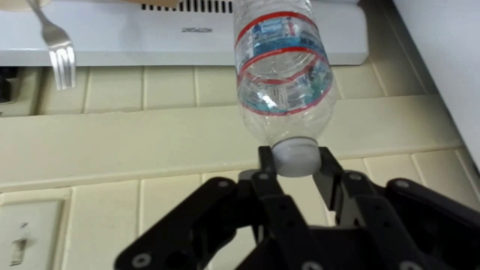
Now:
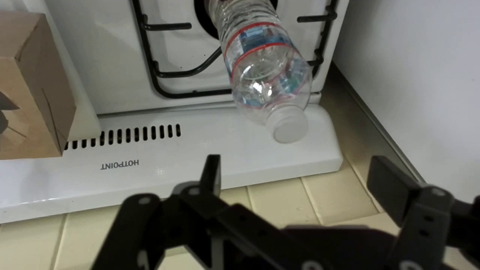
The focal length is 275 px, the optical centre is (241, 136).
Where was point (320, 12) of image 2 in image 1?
out of view
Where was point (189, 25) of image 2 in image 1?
out of view
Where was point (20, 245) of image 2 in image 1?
[114, 85]
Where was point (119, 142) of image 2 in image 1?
[195, 10]
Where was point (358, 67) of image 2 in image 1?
out of view
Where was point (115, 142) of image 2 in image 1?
[192, 9]
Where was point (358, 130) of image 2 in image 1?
[381, 35]
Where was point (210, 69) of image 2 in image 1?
out of view
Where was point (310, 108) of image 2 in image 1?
[351, 7]
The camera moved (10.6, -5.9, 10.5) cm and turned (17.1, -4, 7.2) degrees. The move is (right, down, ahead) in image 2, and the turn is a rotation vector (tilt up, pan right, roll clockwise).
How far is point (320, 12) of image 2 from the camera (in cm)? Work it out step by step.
Same point in image 1: out of view, so can't triangulate
Estimated depth ≈ 34.6 cm
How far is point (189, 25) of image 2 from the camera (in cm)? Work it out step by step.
Same point in image 1: out of view, so can't triangulate
Estimated depth ≈ 28.7 cm
